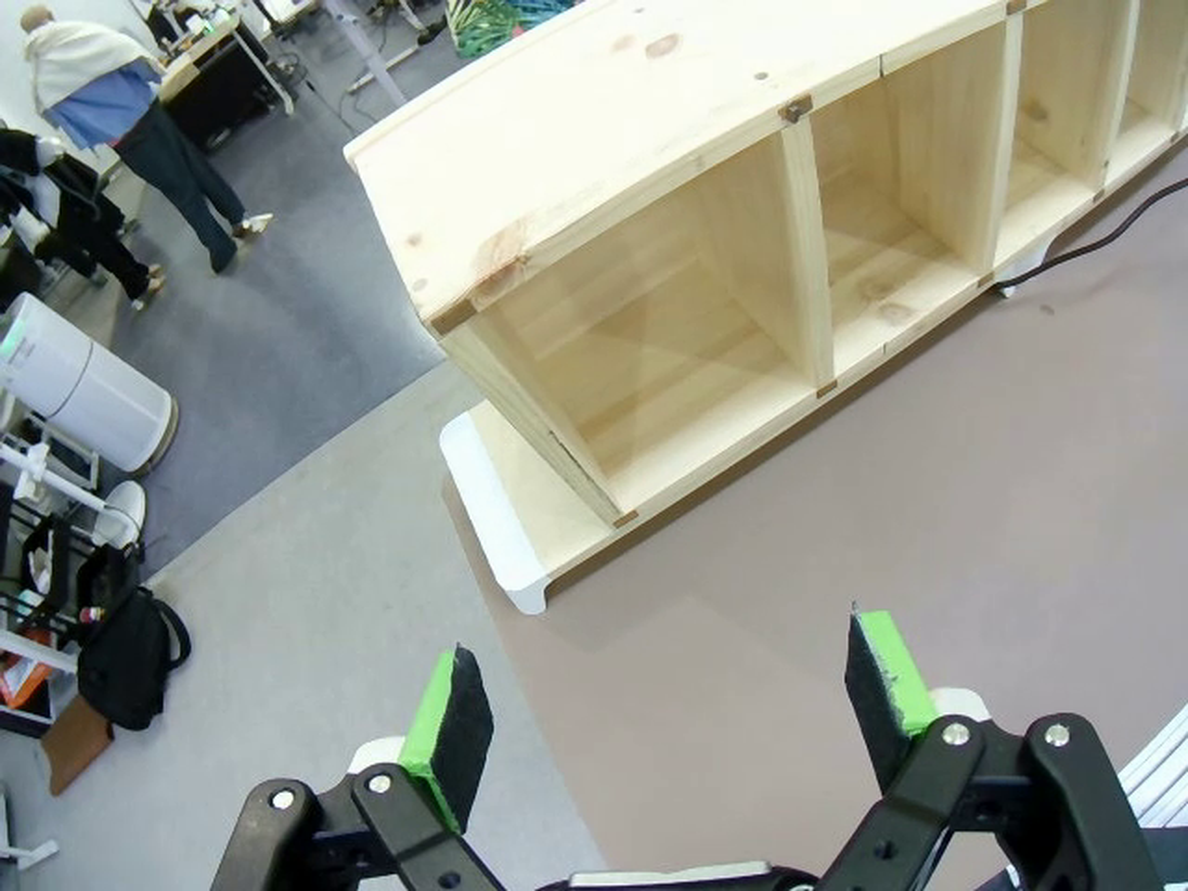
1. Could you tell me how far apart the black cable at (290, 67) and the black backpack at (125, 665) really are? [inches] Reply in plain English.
Between the black cable at (290, 67) and the black backpack at (125, 665), the distance is 137.9 inches.
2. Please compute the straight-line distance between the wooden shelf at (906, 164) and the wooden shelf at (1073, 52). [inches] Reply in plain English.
The wooden shelf at (906, 164) and the wooden shelf at (1073, 52) are 8.0 inches apart.
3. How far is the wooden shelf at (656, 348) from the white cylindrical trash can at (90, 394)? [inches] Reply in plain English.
A straight line from the wooden shelf at (656, 348) to the white cylindrical trash can at (90, 394) would be 94.8 inches long.
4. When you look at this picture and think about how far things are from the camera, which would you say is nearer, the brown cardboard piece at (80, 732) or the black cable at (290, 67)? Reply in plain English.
Between the black cable at (290, 67) and the brown cardboard piece at (80, 732), the nearer to the camera turns out to be the brown cardboard piece.
